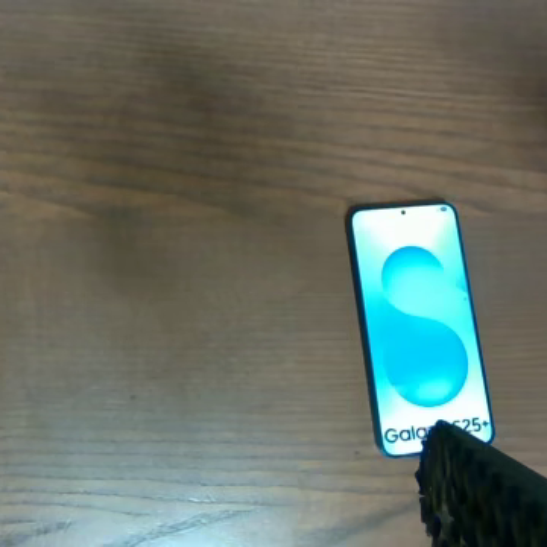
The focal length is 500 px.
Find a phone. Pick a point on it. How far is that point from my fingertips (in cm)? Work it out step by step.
Where the fingertips would meet: at (198, 448), depth: about 9.5 cm
Phone: at (415, 304), depth: about 31.4 cm
Forward = object depth - fingertip depth = 31.4 - 9.5 = 21.9 cm
Right of the fingertips: about 13.6 cm
Down from the fingertips: about -1.4 cm
Straight-line distance = sqrt(forward^2 + right^2 + down^2) = sqrt(21.9^2 + 13.6^2 + (-1.4)^2) = 25.8 cm
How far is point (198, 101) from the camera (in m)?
0.330
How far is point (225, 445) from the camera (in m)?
0.298
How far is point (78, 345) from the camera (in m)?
0.298
